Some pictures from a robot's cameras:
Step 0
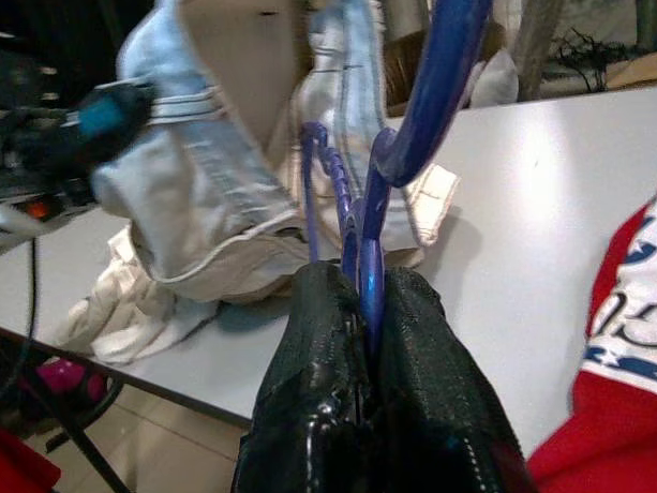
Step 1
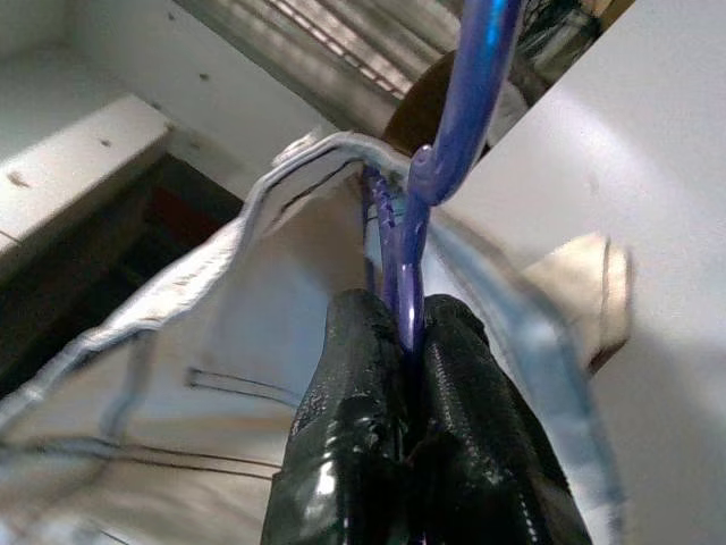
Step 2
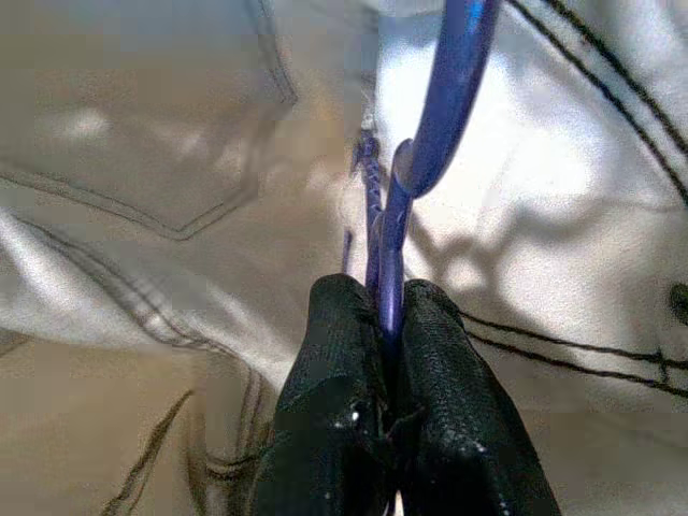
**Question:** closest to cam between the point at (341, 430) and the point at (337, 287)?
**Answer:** The point at (341, 430) is the nearer one.

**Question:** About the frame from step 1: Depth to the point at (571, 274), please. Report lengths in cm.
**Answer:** Somewhere near 31.1 centimetres.

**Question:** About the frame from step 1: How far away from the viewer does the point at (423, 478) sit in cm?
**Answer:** Approximately 6.1 centimetres.

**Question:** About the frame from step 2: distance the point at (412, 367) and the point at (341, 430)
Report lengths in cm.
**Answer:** Best guess: 1.7 centimetres.

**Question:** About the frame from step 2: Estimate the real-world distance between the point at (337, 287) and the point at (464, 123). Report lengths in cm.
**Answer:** Estimated: 3.8 centimetres.

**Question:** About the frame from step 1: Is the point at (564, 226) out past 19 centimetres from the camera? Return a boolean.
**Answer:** true

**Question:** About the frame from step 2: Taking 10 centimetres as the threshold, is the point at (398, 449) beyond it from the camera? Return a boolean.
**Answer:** false

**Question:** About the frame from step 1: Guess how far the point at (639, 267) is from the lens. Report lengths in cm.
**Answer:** About 26.8 centimetres.

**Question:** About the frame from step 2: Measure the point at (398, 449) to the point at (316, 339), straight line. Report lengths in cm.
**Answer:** Around 2.1 centimetres, point to point.

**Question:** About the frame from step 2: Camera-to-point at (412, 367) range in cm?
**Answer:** About 6.9 centimetres.

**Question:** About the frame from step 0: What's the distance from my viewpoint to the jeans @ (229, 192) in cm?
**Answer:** It's 25.7 centimetres away.

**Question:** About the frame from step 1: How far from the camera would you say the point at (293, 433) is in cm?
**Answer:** The camera is 6.3 centimetres from the point at (293, 433).

